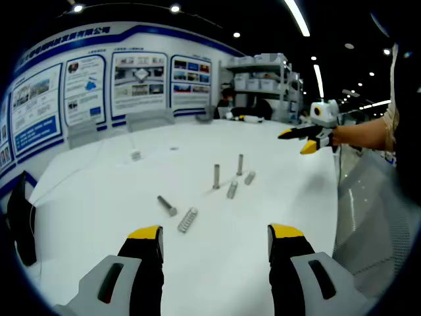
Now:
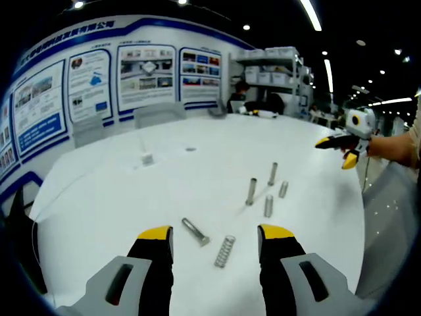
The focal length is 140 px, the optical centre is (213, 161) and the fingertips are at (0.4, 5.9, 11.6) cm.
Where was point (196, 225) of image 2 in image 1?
[167, 200]
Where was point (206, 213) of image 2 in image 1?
[178, 194]
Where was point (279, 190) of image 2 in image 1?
[245, 178]
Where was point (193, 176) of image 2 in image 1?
[173, 168]
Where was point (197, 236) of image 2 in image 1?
[166, 207]
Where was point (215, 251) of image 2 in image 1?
[179, 220]
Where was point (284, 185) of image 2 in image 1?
[251, 175]
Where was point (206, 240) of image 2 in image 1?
[173, 211]
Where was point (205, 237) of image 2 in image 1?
[172, 208]
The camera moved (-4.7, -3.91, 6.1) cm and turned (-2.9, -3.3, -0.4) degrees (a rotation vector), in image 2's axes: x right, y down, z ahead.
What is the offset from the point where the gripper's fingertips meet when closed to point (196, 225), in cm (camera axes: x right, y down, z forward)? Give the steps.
In image 1: (167, 200)
Lens distortion: small
Without the rotation = (167, 200) rotated by (2.9, 3.3, 0.4) degrees = (176, 192)
Parallax in y = 192 - 225 = -33 px
Pixels from centre = 192 - 161 = 31 px
Depth = (focal length * move down - pixels from centre * move ahead) / parallax = (140 * (-3.91) - 31 * 6.1) / (-33) = (-547.4 - 189.1) / (-33) = -736.5 / (-33) = 22.3 cm
Right of the camera ~ -2.8 cm
Down from the camera ~ 11.0 cm
From the fingertips = (right, down, depth) - fingertips = (-2.8, 11.0, 22.3) - (0.4, 5.9, 11.6) = (-3.2, 5.1, 10.7) cm
Would closing now pinch that exact spot? no
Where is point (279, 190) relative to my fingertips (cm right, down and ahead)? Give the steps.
In image 1: (245, 178)
Lens distortion: too large to triangulate
Depth ~ 29.8 cm
Right of the camera ~ 15.6 cm
Down from the camera ~ 6.8 cm
From the fingertips = (right, down, depth) - fingertips = (15.6, 6.8, 29.8) - (0.4, 5.9, 11.6) = (15.2, 0.9, 18.2) cm
Would closing now pinch that exact spot? no
